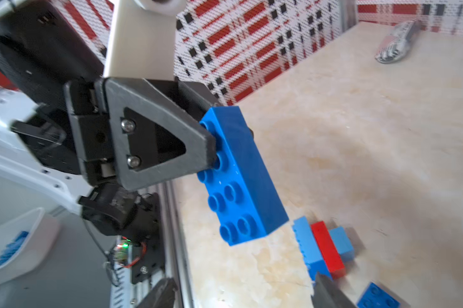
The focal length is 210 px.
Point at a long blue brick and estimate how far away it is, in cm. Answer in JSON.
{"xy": [240, 177], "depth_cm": 9.8}
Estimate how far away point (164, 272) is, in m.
0.388
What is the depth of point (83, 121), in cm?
12.7
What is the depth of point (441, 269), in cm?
24.5
